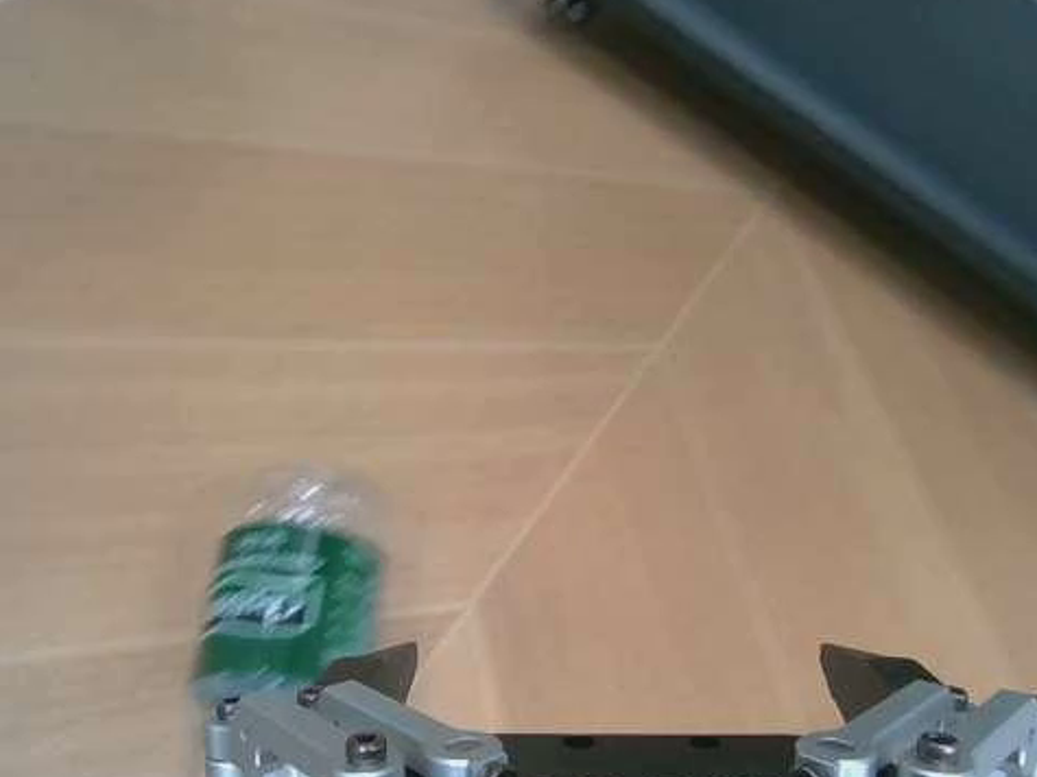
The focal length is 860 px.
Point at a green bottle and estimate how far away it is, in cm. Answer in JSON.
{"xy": [295, 583], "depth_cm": 28.6}
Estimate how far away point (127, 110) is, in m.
0.443
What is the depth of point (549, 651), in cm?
37.4
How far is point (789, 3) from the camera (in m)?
0.587
